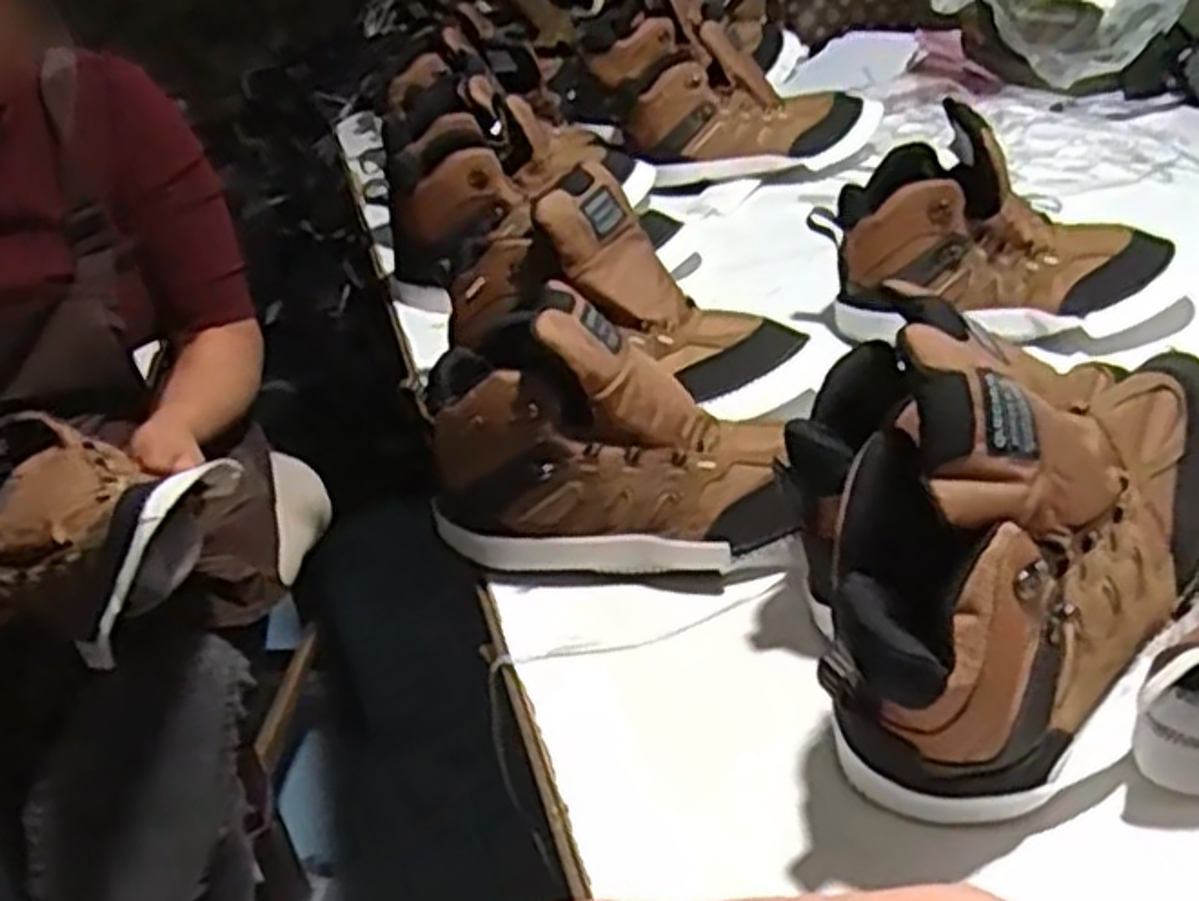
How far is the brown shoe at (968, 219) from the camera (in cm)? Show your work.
Opposite edges: (837, 292), (1175, 252)
True size across the line of sight ≈ 26.9 cm
Size in pixels = sqrt((1175 - 837)^2 + (292 - 252)^2) = 340 px
Focal length ≈ 1110 px
Distance from the camera = focal length * true size / size in pixels = 1110 * 26.9 / 340 = 87.8 cm
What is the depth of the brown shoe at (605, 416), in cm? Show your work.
Opposite edges: (431, 427), (781, 427)
True size across the line of sight ≈ 20.9 cm
Size in pixels = 781 - 431 = 350 px
Distance from the camera = focal length * true size / size in pixels = 1110 * 20.9 / 350 = 66.3 cm
